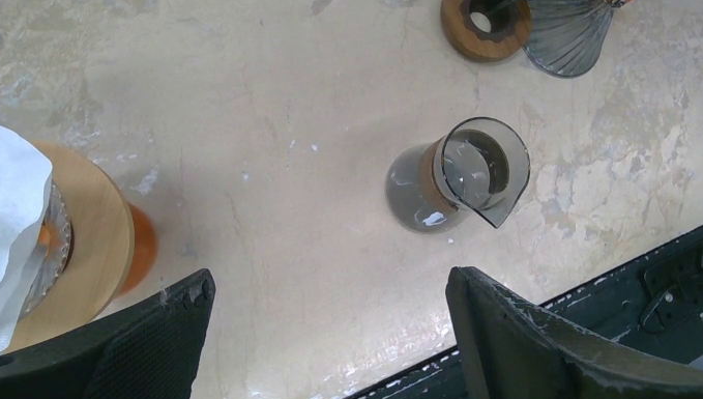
If I'm looking through this camera, how far away is pixel (12, 294)?
1. 18.4 cm
2. 6.9 cm
3. 11.2 cm
1. 18.4 cm
I want to know how far pixel (297, 326) is from the camera.
1. 73.9 cm
2. 41.1 cm
2. 41.1 cm
From this vantage point, how far off is pixel (42, 87)?
1. 18.2 cm
2. 39.9 cm
3. 8.3 cm
4. 87.4 cm
2. 39.9 cm
